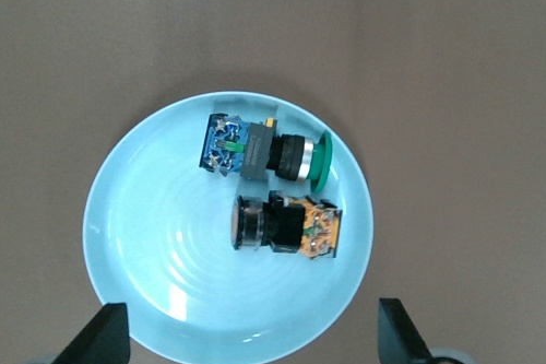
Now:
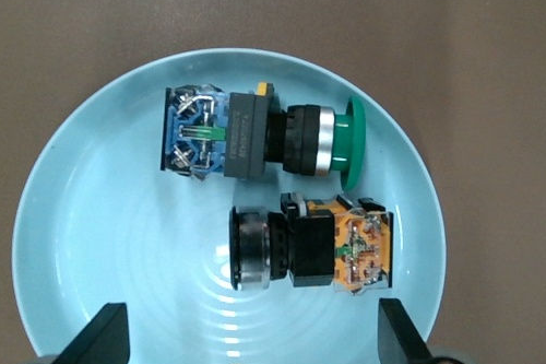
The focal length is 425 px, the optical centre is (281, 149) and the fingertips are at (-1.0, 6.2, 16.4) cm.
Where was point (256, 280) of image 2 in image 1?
[251, 245]
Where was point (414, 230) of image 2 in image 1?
[354, 222]
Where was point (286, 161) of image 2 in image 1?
[279, 170]
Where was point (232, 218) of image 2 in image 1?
[238, 202]
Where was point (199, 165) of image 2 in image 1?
[223, 166]
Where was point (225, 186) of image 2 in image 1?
[232, 180]
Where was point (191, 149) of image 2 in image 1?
[220, 155]
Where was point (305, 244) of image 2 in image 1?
[285, 225]
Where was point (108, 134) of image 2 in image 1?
[156, 138]
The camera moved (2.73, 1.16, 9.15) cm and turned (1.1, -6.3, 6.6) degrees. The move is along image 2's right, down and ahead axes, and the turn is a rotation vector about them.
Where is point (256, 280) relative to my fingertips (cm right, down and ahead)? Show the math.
Match in image 1: (251, 245)
Lens distortion: small
Without the rotation = (251, 245) rotated by (-1.1, 6.3, -6.6) degrees = (309, 254)
Disparity in x = 309 - 256 = 53 px
Pixels from centre = 309 - 281 = 28 px
Depth = (focal length * move right - pixels from centre * move ahead) / disparity = (425 * 2.73 - 28 * 9.15) / 53 = (1160.25 - 256.2) / 53 = 904.05 / 53 = 17.1 cm
Right of the camera = (x - centre x) * depth / focal length = (256 - 281) * 17.1 / 425 = -1.0 cm
Down from the camera = (y - centre y) * depth / focal length = (280 - 149) * 17.1 / 425 = 5.3 cm
Offset = (right, down, depth) - fingertips = (-1.0, 5.3, 17.1) - (-1.0, 6.2, 16.4) = (0.0, -0.9, 0.7) cm
If I closed now, would that point be between the fingertips? maybe
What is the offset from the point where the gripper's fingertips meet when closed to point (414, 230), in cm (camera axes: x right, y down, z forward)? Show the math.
Match in image 1: (354, 222)
Lens distortion: small
Without the rotation = (354, 222) rotated by (-1.1, 6.3, -6.6) degrees = (412, 221)
Disparity in y = 221 - 230 = -9 px, too small to triangulate
Depth by eye ~ 19.4 cm
Right of the camera = (x - centre x) * depth / focal length = (414 - 281) * 19.4 / 425 = 6.1 cm
Down from the camera = (y - centre y) * depth / focal length = (230 - 149) * 19.4 / 425 = 3.7 cm
Offset = (right, down, depth) - fingertips = (6.1, 3.7, 19.4) - (-1.0, 6.2, 16.4) = (7.1, -2.5, 3.0) cm
If I closed now, would that point be between the fingertips? no
